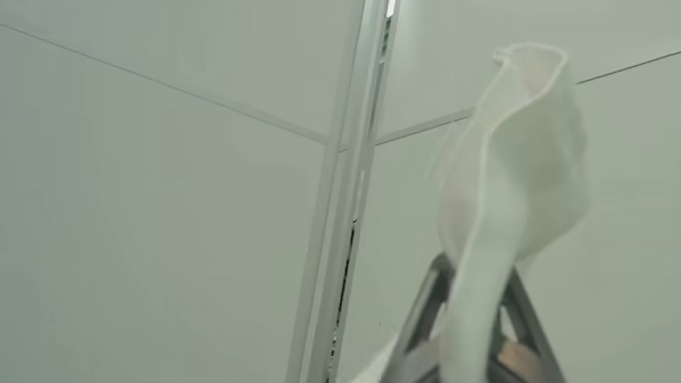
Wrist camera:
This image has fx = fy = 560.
If I'm looking through this camera, how far away is the spot at pixel (6,332), in cm? Just the number.
Answer:
62.7
If I'm looking through this camera, how far away is the metal post at (345,157), in cm? Just the number.
Answer:
77.7
If I'm looking through this camera, how far away is the pale wall at (9,214), in cm? Just the number.
Answer:
64.6
If I'm looking through this camera, how far away is the spot at pixel (431,85), in cm? Just the number.
Answer:
70.6
If I'm looking through this camera, how far away is the spot at pixel (206,321), in cm? Just the number.
Answer:
70.4
If I'm looking through this camera, how far away is the spot at pixel (181,51), in cm? Just the number.
Answer:
74.1
